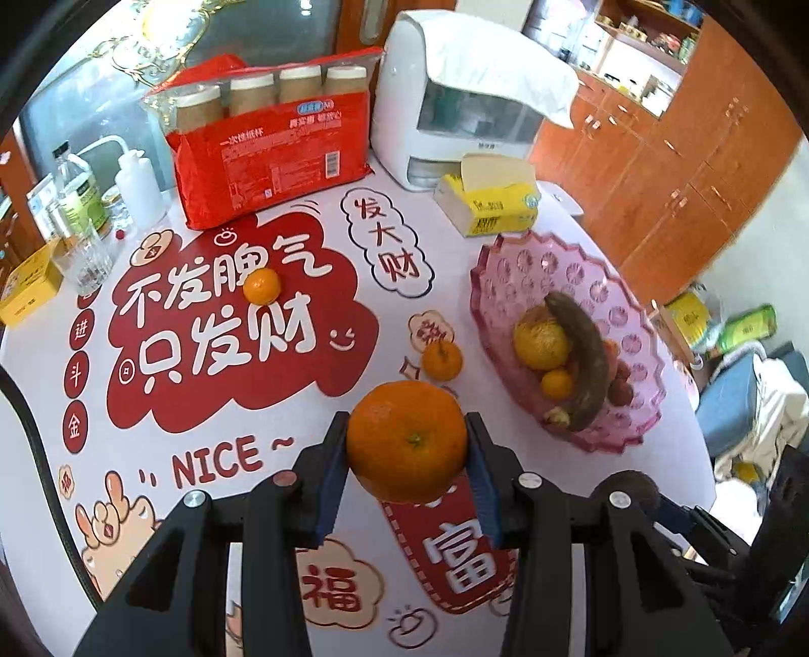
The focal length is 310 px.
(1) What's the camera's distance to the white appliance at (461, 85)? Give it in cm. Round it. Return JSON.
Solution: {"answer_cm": 27}
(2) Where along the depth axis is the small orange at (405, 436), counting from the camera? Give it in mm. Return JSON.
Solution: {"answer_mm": 94}
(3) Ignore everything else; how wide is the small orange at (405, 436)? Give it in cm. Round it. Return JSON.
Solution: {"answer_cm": 4}
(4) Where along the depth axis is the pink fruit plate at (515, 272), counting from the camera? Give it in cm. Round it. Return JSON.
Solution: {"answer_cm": 35}
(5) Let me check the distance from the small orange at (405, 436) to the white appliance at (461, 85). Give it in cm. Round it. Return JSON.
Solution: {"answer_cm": 39}
